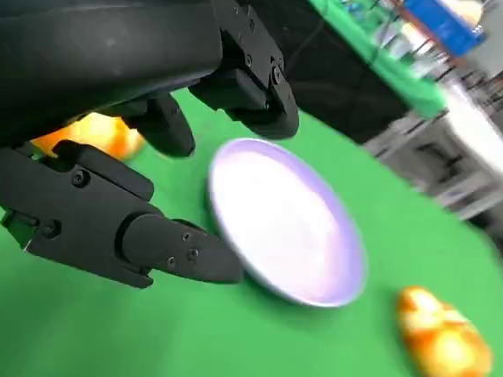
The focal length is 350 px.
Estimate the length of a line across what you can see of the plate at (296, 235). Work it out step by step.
Physical span ~ 18.8 cm
Opposite edges: (227, 143), (343, 305)
Span in pixels = sqrt((343 - 227)**2 + (305 - 143)**2) = 199 px
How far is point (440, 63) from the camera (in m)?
1.13
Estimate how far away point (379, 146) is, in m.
1.10
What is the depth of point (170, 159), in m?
0.34
